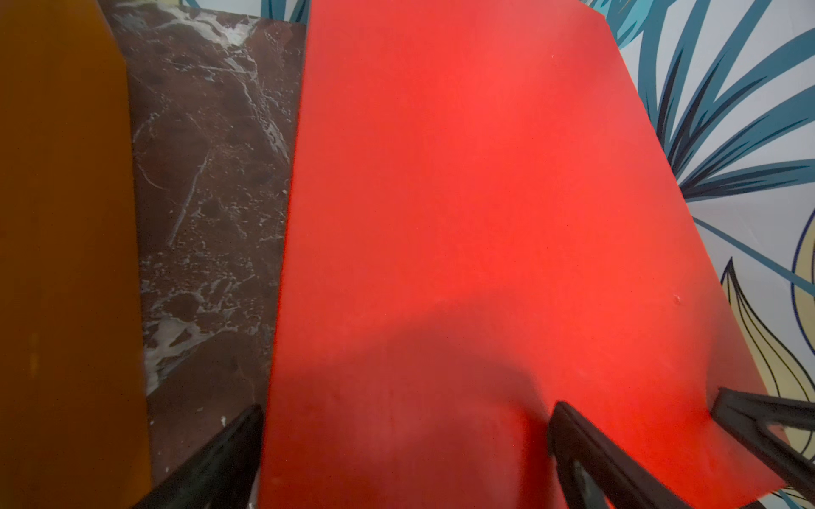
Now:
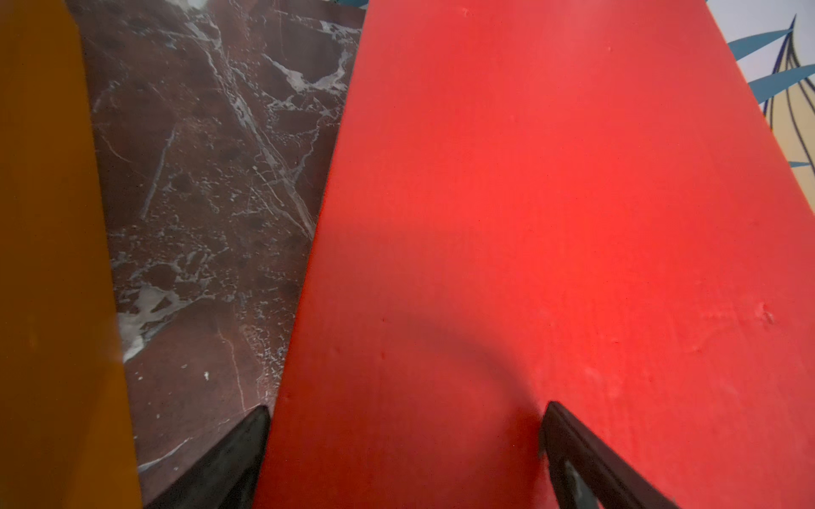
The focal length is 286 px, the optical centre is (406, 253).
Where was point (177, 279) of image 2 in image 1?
[199, 309]
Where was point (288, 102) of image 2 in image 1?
hidden
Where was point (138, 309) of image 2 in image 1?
[156, 343]
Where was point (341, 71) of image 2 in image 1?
hidden
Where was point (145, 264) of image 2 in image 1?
[168, 294]
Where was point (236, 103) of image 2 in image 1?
[268, 129]
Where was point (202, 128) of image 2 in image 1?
[234, 154]
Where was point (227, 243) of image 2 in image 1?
[253, 270]
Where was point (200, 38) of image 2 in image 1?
[238, 71]
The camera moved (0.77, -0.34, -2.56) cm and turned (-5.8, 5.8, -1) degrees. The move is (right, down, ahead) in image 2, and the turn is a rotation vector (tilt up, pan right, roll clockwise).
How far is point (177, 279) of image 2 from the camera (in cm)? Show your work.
In image 1: (199, 309)
Lens distortion: small
Corrected for the turn = (199, 309) rotated by (5.8, -5.8, 1) degrees = (154, 279)
Shift in x = 154 - 177 = -23 px
Pixels from centre = 154 - 406 = -252 px
Depth = (focal length * move right - pixels from centre * move ahead) / shift = (286 * 0.77 - (-252) * (-2.56)) / (-23) = (220.22 - 645.12) / (-23) = -424.9 / (-23) = 18.5 cm
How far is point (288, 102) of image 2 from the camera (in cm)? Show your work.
In image 1: hidden, so can't triangulate
Depth ~ 25.5 cm
